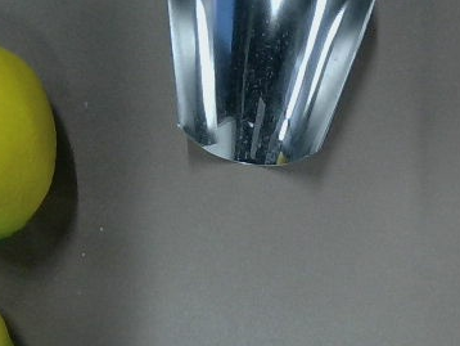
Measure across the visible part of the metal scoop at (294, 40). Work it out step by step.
Actual size ≈ 9.0 cm
Edge pixels: (171, 40), (362, 40)
Size in the image = 362 − 171 = 191 px
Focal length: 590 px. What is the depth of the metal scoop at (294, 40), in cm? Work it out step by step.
Distance = focal length × actual size / size in the image = 590 × 9.0 / 191 = 27.8 cm
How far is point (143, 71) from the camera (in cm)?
30.2
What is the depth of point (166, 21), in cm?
30.0
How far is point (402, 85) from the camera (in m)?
0.31
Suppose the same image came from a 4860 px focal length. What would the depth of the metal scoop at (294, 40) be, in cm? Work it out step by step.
Distance = focal length × actual size / size in the image = 4860 × 9.0 / 191 = 229.0 cm
